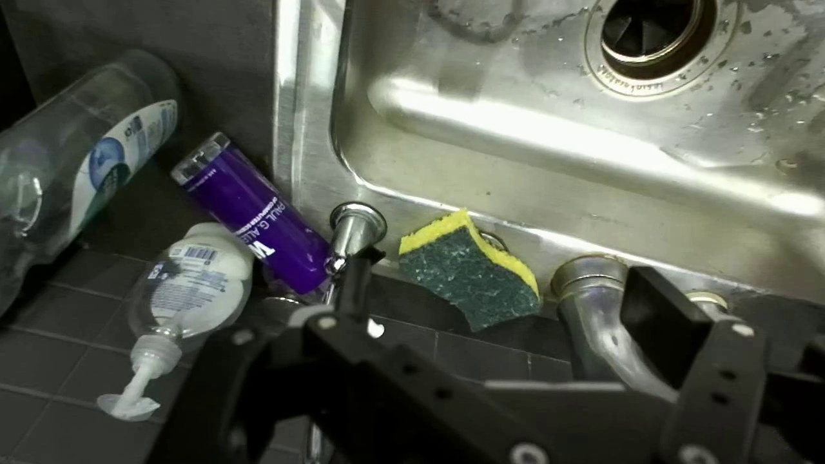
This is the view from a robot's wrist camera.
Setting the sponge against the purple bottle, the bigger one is the purple bottle.
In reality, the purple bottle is 0.042m wide.
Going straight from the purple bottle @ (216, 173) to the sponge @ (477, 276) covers 0.207m.
